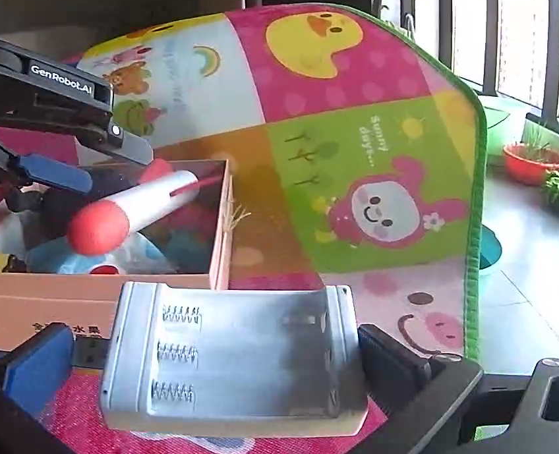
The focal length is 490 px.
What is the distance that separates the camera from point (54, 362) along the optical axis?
0.352ft

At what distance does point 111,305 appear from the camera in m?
0.282

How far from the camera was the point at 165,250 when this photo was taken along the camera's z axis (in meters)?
0.384

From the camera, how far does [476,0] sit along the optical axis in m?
2.928

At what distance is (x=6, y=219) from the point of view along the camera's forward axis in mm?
369

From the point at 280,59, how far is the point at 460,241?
271mm

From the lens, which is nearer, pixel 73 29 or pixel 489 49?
pixel 73 29

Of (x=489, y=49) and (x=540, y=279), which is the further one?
(x=489, y=49)

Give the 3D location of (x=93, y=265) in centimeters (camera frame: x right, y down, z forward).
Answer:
(-13.0, 2.8, 32.8)

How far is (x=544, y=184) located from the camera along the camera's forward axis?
1.945 metres

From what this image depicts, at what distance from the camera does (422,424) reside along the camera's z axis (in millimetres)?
71

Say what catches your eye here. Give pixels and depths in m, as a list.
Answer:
- smooth grey plastic battery holder (237, 362): 0.124 m
- matt pink cardboard box (79, 296): 0.279 m
- fuzzy printed cloth mat (369, 138): 0.507 m

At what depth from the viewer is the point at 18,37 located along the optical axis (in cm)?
99.2

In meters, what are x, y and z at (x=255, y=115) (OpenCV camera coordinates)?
(-0.024, -0.115, 0.500)

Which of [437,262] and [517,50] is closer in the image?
[437,262]

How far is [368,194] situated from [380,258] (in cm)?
7.8

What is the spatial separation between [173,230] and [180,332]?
28.0cm

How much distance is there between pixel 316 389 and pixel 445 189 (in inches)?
16.13
